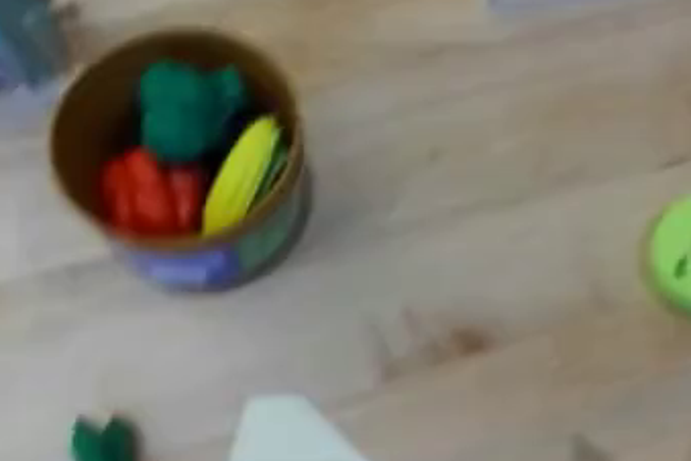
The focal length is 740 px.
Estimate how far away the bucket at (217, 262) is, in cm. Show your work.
Real span ~ 15.4 cm
Edge pixels: (160, 33), (198, 290)
Span in the image = sqrt((198 - 160)**2 + (290 - 33)**2) = 260 px
Distance = focal length * real span / span in the image = 740 * 15.4 / 260 = 43.8 cm
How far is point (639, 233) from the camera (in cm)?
52.7
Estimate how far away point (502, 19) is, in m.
0.576
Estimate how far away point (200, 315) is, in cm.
48.7
